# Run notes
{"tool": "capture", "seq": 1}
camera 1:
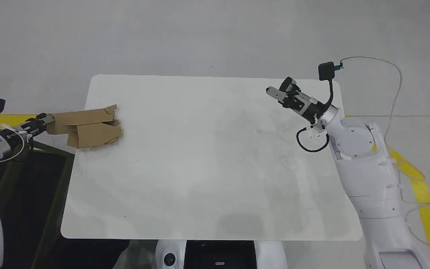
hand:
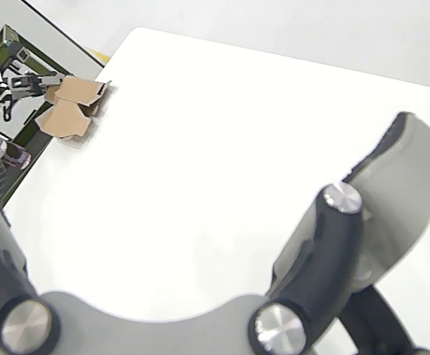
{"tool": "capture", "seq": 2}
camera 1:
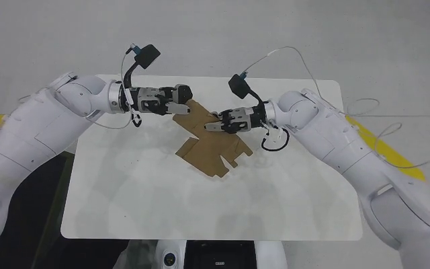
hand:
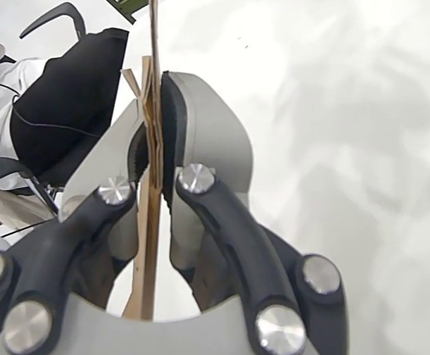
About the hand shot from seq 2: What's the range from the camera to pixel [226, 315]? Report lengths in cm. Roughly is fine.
about 7 centimetres
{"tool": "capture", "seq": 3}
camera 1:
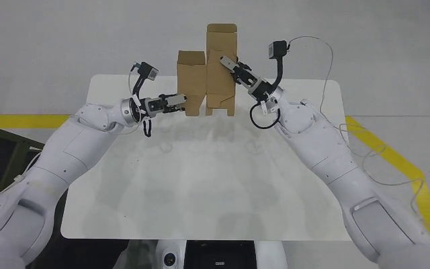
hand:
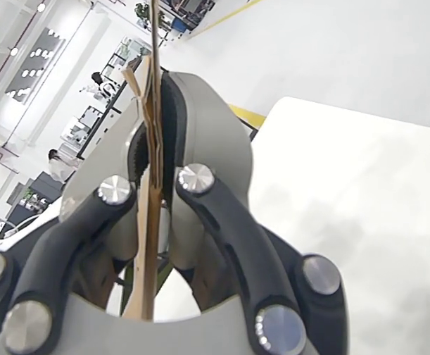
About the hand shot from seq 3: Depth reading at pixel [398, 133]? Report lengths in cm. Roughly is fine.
about 39 centimetres
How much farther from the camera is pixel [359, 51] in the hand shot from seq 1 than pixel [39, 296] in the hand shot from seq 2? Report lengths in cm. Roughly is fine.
104 centimetres
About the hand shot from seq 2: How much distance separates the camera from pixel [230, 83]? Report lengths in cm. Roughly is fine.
about 40 centimetres
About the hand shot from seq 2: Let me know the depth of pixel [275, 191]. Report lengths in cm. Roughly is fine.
about 32 centimetres
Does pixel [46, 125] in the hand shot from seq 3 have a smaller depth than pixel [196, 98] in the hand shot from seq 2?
no
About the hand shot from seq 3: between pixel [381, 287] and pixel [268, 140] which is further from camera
pixel [268, 140]
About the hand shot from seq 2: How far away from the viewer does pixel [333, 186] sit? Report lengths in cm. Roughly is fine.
about 29 centimetres
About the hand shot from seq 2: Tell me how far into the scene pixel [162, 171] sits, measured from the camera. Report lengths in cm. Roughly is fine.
about 11 centimetres
